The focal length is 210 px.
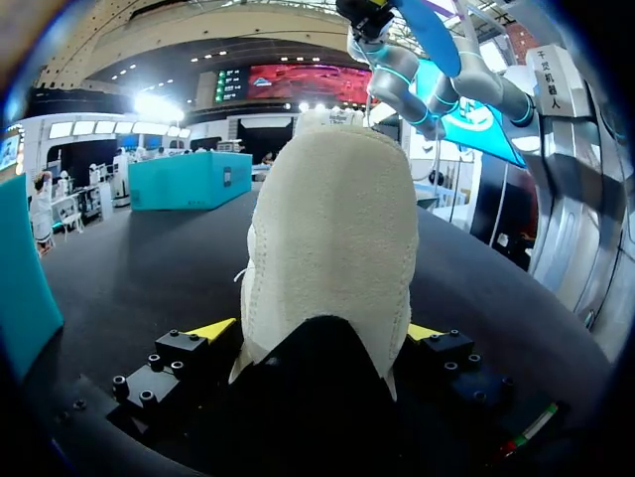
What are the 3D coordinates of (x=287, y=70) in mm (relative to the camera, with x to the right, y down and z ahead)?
(-835, -5111, 4589)

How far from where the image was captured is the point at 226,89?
4.546 metres

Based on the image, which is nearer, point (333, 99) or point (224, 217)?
point (224, 217)

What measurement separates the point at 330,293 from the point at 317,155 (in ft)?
0.151

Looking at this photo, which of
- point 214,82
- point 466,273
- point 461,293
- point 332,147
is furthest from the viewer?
point 214,82

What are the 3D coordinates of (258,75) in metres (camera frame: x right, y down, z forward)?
(-1.680, -4.953, 4.534)

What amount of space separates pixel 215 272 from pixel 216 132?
647.1 centimetres

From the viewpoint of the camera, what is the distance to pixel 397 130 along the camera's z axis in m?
4.818

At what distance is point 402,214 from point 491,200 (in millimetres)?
2152

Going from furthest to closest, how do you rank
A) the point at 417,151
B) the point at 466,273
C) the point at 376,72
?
the point at 417,151
the point at 376,72
the point at 466,273

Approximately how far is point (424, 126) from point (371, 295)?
737mm

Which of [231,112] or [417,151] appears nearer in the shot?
[417,151]

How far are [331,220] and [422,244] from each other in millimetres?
324

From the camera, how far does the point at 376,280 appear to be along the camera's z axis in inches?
2.68

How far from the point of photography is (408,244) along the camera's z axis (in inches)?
2.71

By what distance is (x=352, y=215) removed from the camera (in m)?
0.066

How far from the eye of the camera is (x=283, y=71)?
4.592m

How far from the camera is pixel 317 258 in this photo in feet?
0.223

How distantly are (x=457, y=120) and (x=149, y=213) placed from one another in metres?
1.746

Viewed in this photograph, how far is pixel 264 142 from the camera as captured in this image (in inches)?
213.53

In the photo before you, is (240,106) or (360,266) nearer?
(360,266)

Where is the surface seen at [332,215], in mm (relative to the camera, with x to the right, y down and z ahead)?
(6, -9, 67)

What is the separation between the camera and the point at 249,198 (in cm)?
60.8
